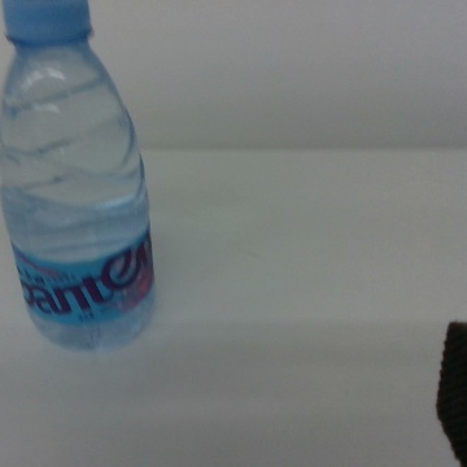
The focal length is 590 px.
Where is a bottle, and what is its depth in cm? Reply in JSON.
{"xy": [73, 188], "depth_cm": 23.4}
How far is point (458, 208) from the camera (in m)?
0.399
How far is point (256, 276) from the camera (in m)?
0.340
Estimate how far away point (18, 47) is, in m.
0.218
